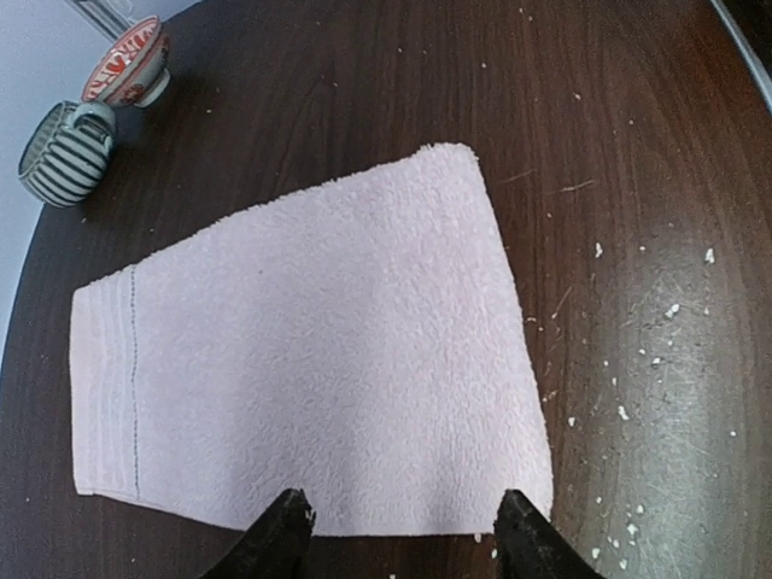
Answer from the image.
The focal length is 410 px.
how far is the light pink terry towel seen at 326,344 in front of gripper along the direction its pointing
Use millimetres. That'd be 97mm.
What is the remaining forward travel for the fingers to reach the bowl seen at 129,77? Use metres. 0.263m more.
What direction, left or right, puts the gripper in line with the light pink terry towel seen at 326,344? Left, as far as I can tell.
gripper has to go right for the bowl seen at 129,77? no
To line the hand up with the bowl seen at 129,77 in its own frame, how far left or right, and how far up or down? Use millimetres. You'd move 241mm to the left and 157mm up.
